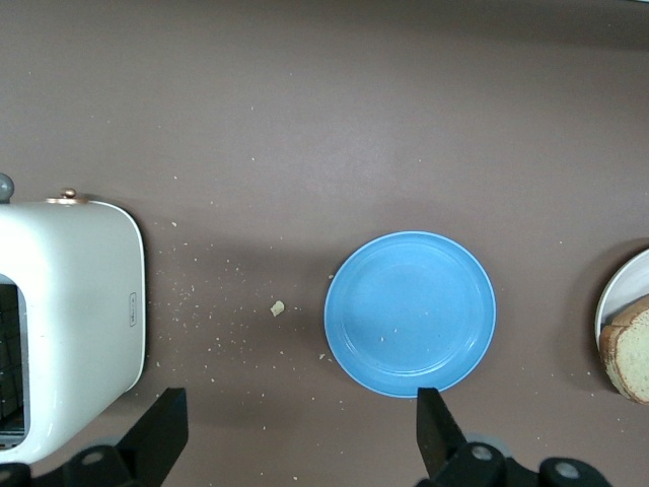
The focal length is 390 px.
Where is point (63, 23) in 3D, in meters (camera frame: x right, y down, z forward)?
(-0.295, -0.250, 0.435)

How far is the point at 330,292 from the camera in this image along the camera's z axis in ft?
1.490

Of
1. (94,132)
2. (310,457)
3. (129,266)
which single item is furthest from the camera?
(310,457)

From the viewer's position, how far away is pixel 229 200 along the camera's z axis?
0.460m

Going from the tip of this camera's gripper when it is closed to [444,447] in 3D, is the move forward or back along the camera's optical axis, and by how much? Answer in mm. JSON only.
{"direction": "back", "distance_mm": 51}

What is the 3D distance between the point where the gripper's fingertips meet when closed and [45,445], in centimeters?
29.4

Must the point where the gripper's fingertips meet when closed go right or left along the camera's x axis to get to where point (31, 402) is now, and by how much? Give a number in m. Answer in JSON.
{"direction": "left", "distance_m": 0.229}

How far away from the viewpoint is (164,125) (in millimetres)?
449

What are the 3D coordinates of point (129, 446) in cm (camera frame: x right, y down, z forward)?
(-5.8, 5.8, 11.4)

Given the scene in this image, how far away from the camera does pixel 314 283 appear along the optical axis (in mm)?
472

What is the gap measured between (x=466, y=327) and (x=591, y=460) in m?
0.251

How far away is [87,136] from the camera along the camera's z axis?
1.477 ft

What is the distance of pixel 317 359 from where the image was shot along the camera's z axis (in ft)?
1.586

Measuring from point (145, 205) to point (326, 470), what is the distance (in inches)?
15.71

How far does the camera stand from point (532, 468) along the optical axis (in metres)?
0.501

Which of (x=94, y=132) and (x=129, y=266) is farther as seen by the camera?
(x=94, y=132)

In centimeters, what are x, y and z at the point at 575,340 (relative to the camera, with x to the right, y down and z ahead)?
(30.6, 11.4, 48.2)

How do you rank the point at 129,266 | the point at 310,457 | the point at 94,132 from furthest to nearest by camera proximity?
the point at 310,457
the point at 94,132
the point at 129,266

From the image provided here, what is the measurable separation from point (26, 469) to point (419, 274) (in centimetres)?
40.8

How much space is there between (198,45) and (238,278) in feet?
0.884

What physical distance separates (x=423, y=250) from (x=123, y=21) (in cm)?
42.5

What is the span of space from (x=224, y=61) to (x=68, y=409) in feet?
1.246

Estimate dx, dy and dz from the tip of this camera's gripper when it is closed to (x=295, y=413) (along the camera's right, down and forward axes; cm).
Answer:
(-3.0, 14.6, 32.8)

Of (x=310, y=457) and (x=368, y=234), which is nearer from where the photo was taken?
(x=368, y=234)

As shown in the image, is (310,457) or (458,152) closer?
(458,152)

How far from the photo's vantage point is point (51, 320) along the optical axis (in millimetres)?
314

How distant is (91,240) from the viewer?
36.4 centimetres
